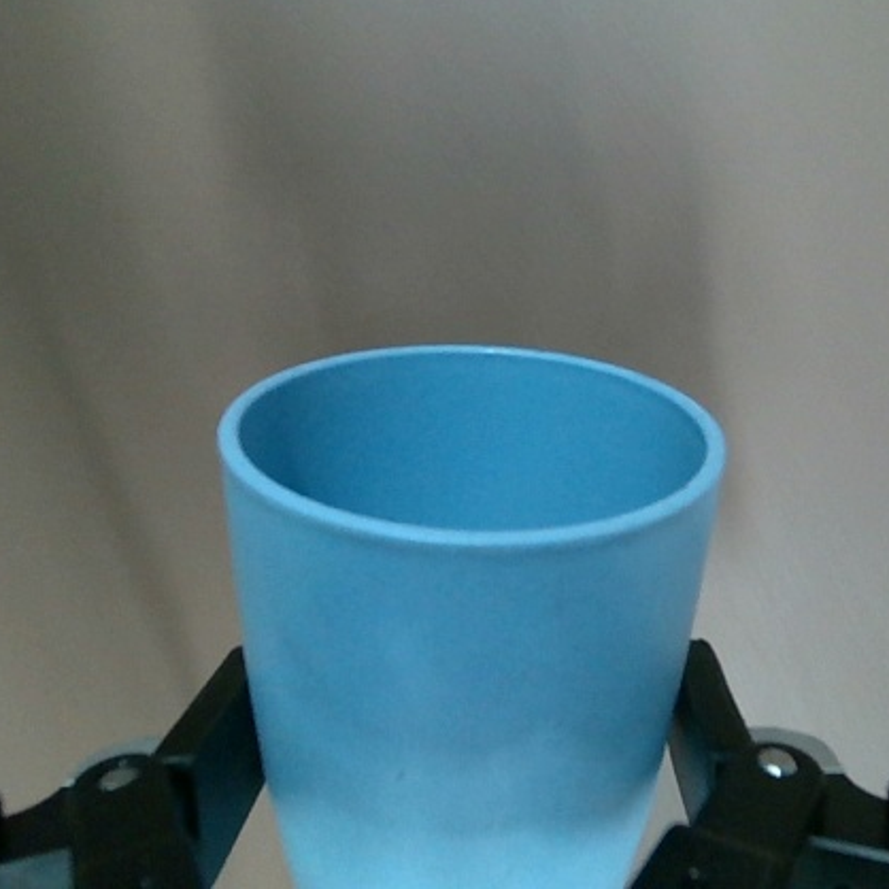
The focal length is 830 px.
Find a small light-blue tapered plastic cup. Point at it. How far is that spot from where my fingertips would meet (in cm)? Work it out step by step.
Where the fingertips would meet: at (472, 681), depth ≈ 16.4 cm
Small light-blue tapered plastic cup: at (513, 696), depth ≈ 9.8 cm
Ahead = object depth − fingertip depth = 9.8 − 16.4 = -6.6 cm
Right of the fingertips ≈ 0.9 cm
Down from the fingertips ≈ -2.2 cm
Distance = √(ahead² + right² + down²) = √((-6.6)² + 0.9² + (-2.2)²) = 7.0 cm
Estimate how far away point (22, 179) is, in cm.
23.7
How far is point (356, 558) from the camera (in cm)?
9.3
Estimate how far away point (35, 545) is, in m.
0.237
